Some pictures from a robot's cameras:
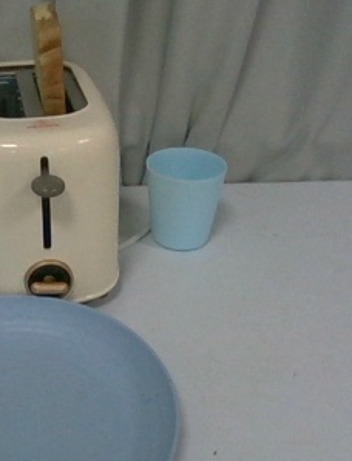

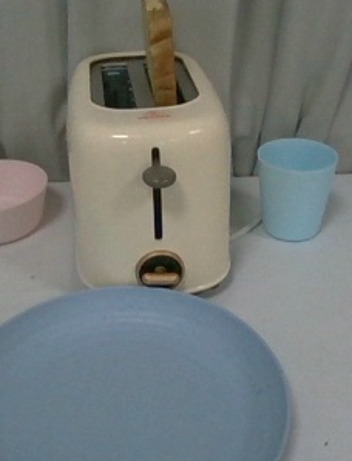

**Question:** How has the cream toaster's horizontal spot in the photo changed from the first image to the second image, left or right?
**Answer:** right

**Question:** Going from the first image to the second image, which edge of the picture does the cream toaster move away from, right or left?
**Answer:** left

